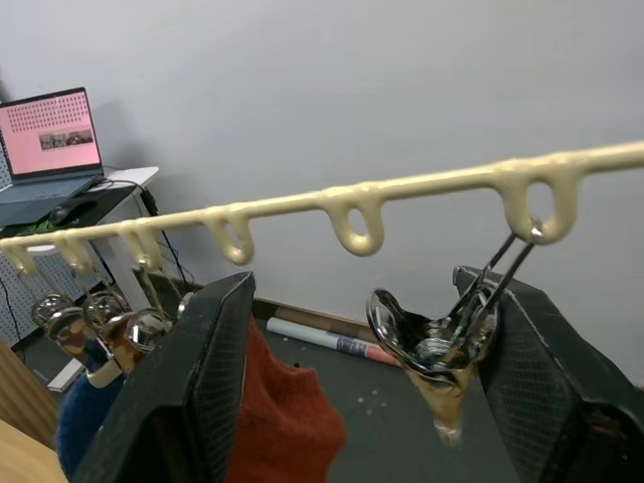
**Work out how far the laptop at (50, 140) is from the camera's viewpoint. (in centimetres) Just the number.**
101.2

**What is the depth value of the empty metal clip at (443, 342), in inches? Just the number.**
3.3

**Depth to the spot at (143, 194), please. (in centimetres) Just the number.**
101.9

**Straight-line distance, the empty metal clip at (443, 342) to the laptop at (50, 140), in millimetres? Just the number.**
1220

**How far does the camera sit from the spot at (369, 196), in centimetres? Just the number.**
9.1

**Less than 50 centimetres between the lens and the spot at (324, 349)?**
no

